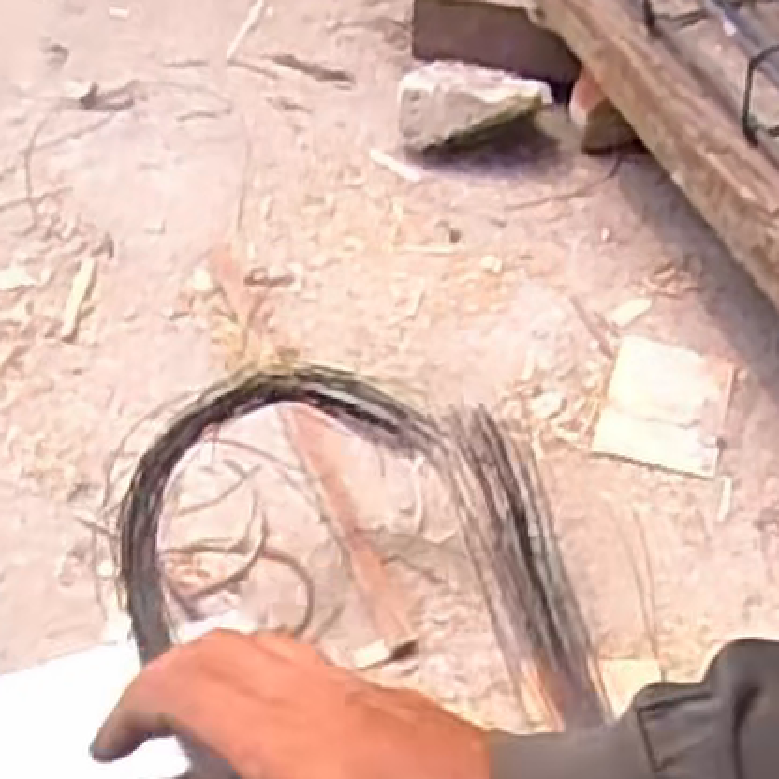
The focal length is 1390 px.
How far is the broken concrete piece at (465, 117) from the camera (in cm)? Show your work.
Opposite edges: (396, 103), (552, 103)
Actual size ≈ 13.9 cm
Size in the image = 552 - 396 = 156 px
Depth = focal length × actual size / size in the image = 1390 × 13.9 / 156 = 123.9 cm
